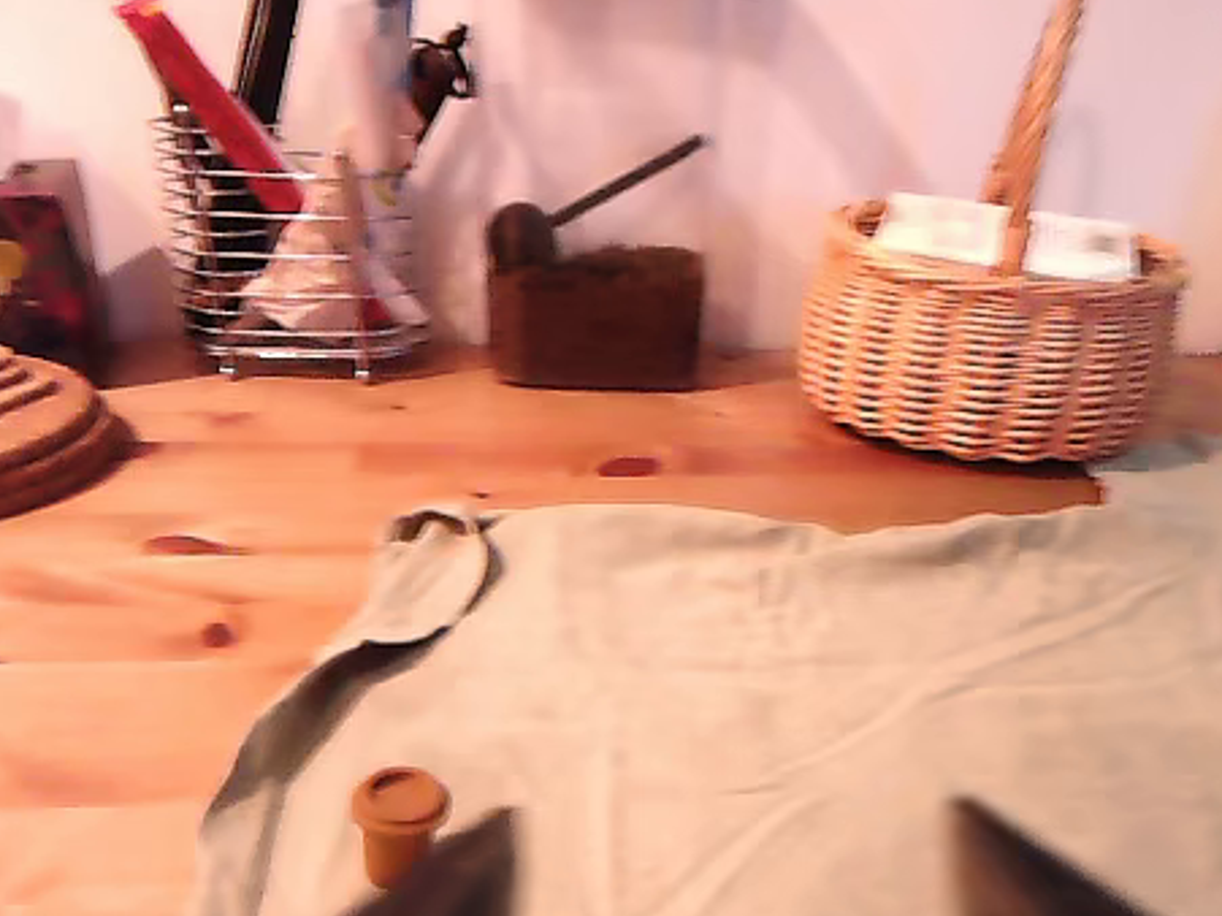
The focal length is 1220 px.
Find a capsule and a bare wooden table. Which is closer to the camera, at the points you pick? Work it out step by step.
Capsule: at (396, 827), depth ≈ 38.0 cm
Bare wooden table: at (52, 695), depth ≈ 47.8 cm
Comparison: 38.0 < 47.8
Closer: capsule
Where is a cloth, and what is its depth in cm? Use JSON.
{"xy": [890, 695], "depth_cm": 50.7}
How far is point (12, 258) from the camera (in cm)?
68.5
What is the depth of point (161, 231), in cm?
79.2
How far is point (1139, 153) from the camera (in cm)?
84.4
